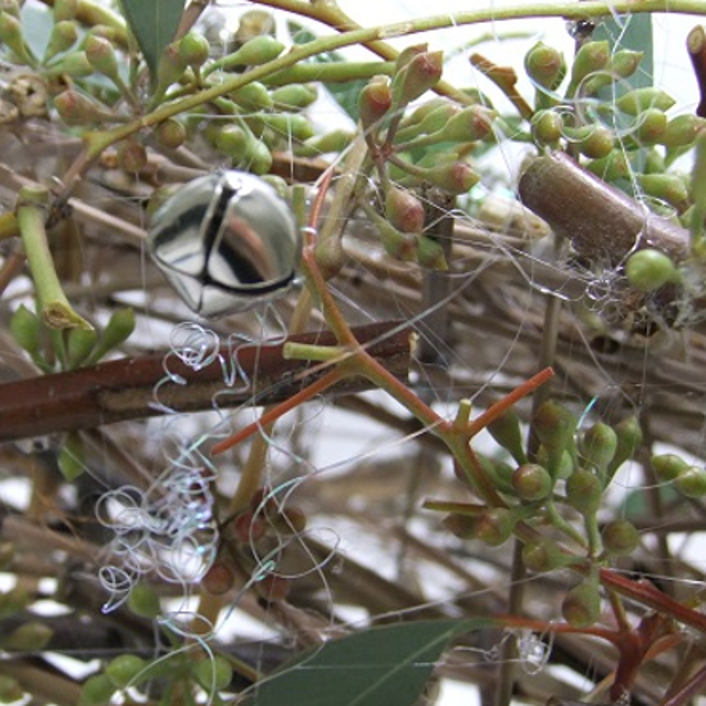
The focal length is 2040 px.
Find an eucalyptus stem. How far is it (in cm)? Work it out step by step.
Location: (44, 261)
Endpoints: (24, 188), (63, 327)
Size in the image = sqrt((63 - 24)**2 + (327 - 188)**2) = 144 px
True size ~ 1.8 cm
Distance = focal length * true size / size in the image = 2040 * 1.8 / 144 = 25.5 cm
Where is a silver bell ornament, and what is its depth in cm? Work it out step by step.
Location: (226, 242)
Endpoints: (149, 232), (300, 255)
Size in the image = sqrt((300 - 149)**2 + (255 - 232)**2) = 153 px
True size ~ 1.6 cm
Distance = focal length * true size / size in the image = 2040 * 1.6 / 153 = 21.3 cm
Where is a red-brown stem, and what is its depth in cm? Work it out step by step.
Location: (280, 410)
Endpoints: (212, 453), (341, 372)
Size in the image = sqrt((341 - 212)**2 + (453 - 372)**2) = 152 px
True size ~ 1.8 cm
Distance = focal length * true size / size in the image = 2040 * 1.8 / 152 = 24.2 cm
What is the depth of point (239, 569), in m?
0.270
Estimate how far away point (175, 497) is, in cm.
27.1
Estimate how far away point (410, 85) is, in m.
0.228
